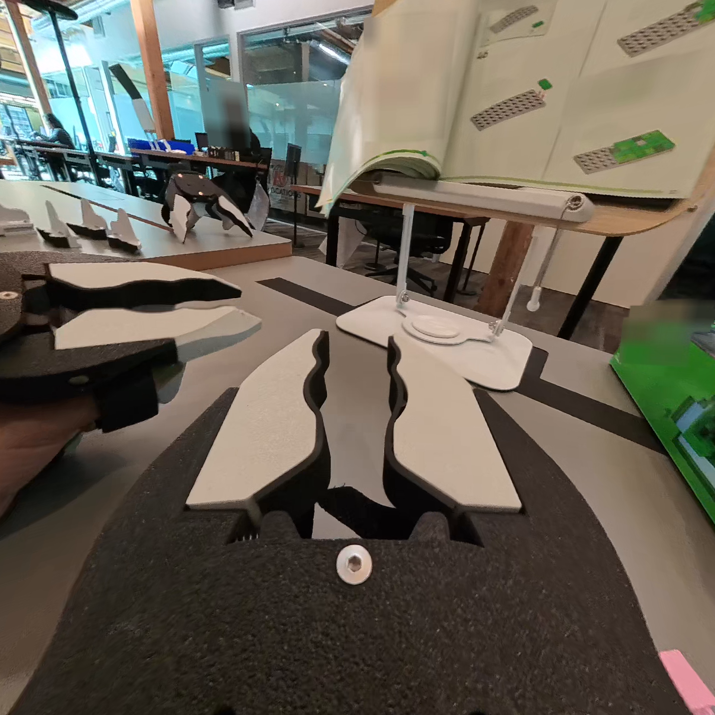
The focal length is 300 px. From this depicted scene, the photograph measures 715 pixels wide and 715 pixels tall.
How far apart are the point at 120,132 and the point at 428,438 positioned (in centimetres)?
713.2

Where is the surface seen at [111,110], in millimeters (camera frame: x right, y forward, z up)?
(-3984, 4858, 4008)

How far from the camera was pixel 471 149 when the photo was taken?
0.915 feet

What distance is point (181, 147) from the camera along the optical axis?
3.050 metres

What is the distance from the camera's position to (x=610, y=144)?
0.769 feet

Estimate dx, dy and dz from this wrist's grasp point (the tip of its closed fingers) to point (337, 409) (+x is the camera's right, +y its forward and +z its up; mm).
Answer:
(-17, 106, -53)

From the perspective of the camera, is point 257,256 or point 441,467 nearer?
point 441,467

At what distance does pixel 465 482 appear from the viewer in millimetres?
67

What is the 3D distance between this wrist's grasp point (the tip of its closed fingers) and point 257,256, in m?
0.530

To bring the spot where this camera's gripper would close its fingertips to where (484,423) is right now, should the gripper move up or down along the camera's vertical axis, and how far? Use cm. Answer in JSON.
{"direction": "down", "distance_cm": 2.8}

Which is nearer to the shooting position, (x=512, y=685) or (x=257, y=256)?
(x=512, y=685)

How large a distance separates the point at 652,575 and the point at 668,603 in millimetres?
13

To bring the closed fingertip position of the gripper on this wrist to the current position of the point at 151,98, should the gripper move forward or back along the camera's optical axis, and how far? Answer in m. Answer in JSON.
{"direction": "forward", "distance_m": 3.772}

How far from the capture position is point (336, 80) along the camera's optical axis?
385.2 centimetres

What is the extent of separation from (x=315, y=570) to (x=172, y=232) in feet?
2.386

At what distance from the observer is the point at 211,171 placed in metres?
3.252

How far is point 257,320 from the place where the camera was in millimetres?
183

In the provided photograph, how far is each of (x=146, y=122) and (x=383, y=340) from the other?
375.8 cm

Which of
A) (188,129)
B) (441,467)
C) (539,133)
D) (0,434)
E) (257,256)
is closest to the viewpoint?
(441,467)

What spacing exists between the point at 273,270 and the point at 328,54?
489.5 cm

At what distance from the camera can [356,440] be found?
0.223 metres

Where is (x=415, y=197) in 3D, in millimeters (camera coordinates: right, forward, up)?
(60, 313, 167)

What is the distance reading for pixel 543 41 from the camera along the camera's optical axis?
24.9 cm

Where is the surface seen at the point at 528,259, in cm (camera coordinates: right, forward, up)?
(18.2, 31.8, 10.4)

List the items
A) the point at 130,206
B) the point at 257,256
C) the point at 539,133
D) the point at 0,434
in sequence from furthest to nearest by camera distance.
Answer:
the point at 130,206
the point at 257,256
the point at 539,133
the point at 0,434

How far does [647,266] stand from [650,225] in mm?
3545

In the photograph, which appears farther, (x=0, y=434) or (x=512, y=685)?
(x=0, y=434)
